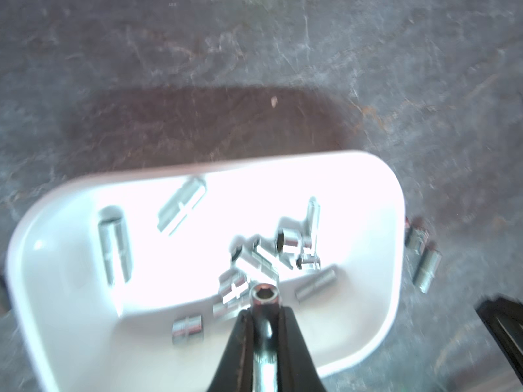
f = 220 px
Would a hand coming straight in from the left edge of the frame pass the slim socket at (432, 256)'s horizontal position before reaching the thin chrome socket at (113, 238)'s?
no
If the short socket at (188, 325) were nudged slightly leftward in the image, would it get farther sideways from the slim socket at (432, 256)?
yes
Which direction of camera yaw, right or left, would take the thin chrome socket at (113, 238) farther from the middle of the image?
right
Trimming the image upward from its lower edge, which of the thin chrome socket at (113, 238) or the short socket at (188, 325) is the first to be trimmed off?
the short socket
